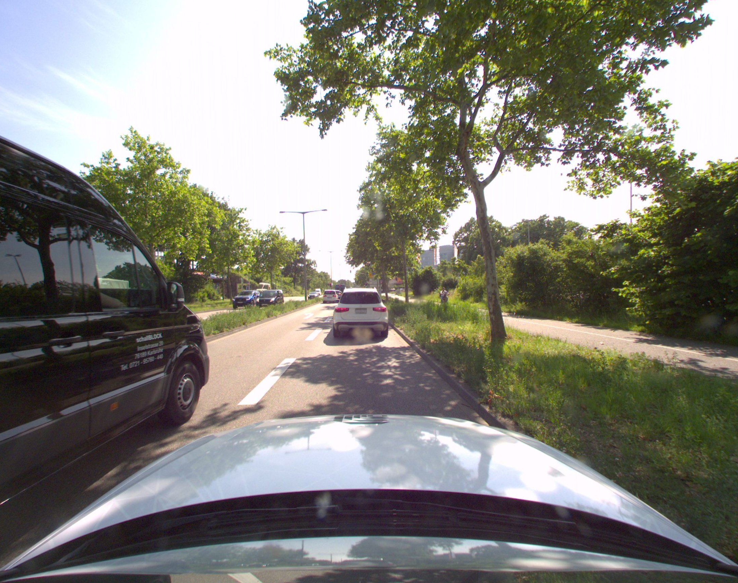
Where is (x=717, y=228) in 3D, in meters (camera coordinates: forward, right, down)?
(8.95, 9.07, -1.62)

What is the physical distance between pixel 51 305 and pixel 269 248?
170ft

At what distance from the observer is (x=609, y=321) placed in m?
13.0

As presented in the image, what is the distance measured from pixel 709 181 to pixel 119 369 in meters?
12.8

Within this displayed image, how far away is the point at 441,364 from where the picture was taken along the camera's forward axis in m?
6.39

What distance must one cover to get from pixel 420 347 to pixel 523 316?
11694 mm

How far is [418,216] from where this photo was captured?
12.8 m

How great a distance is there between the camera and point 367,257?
54.0m

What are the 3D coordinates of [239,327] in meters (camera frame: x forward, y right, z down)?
(12.88, -5.18, 1.40)

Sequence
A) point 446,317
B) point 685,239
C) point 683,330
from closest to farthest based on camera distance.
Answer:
point 685,239 < point 683,330 < point 446,317

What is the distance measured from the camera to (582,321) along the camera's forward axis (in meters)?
14.1

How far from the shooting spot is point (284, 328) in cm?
1370

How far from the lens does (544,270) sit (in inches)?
746

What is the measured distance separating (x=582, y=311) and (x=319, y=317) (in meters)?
13.5

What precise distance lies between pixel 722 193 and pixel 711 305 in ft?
10.3

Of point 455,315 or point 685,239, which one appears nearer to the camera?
point 685,239

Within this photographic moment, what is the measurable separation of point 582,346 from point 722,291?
4533mm

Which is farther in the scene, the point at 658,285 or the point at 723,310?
the point at 658,285

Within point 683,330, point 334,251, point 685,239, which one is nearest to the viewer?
point 685,239

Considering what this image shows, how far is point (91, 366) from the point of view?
2.43m

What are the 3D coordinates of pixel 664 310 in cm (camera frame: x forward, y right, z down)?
(974, 840, 54)

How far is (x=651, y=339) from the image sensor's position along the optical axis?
31.0 feet

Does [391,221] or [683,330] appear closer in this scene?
[683,330]
